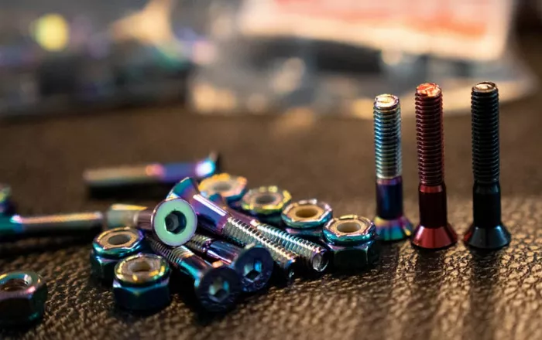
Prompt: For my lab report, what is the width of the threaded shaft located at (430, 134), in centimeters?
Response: 0.5 centimeters

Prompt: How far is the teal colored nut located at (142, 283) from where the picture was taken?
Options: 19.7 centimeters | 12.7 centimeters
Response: 19.7 centimeters

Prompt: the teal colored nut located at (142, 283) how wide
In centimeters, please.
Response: 1.1 centimeters

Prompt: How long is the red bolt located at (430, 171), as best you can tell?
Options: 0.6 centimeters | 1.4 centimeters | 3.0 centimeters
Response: 3.0 centimeters

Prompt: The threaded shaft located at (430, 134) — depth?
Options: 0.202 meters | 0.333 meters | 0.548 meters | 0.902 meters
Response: 0.202 meters

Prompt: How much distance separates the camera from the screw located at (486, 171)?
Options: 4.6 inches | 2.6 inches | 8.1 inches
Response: 8.1 inches

